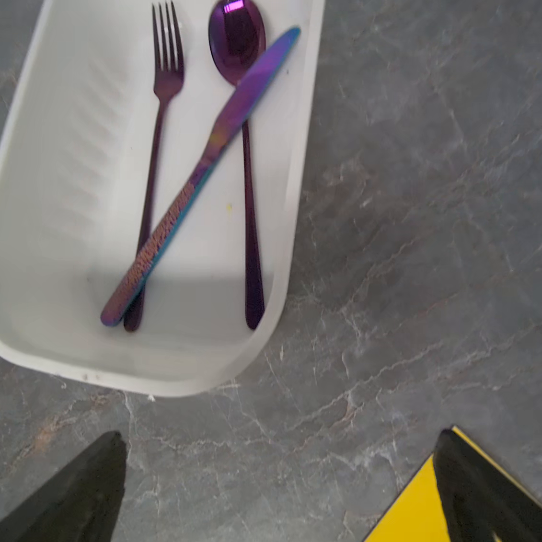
- Tool tip up/down in camera frame to the fork at (158, 144): up
- Tool tip up/down in camera frame to the knife at (206, 165): up
- the fork at (158, 144) side-to-side offset relative to the gripper: 8 cm left
- required lateral move for the knife at (206, 165): left
- remaining end effector advance to the knife at (206, 165): 16 cm
- the fork at (158, 144) forward separation from the jaw tips along the tool axis: 18 cm
